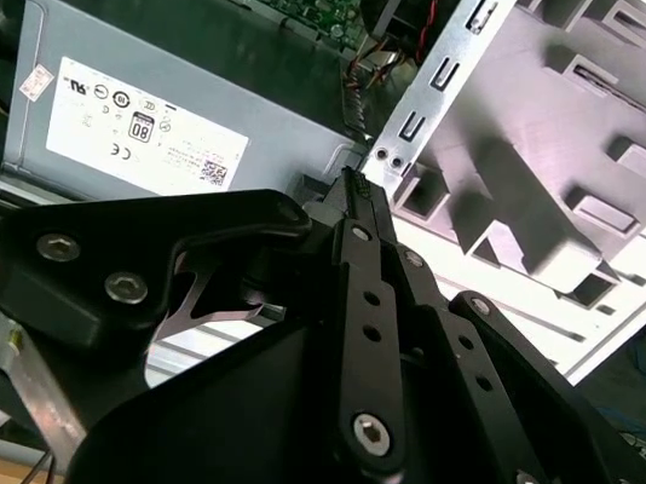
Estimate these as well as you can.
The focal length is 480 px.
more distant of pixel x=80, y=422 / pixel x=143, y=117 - pixel x=143, y=117
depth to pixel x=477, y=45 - 16.1cm
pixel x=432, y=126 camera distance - 17.8cm
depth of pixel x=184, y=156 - 20.2cm
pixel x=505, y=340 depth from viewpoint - 11.2cm
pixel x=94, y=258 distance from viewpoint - 7.9cm
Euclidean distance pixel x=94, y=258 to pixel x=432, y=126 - 13.5cm
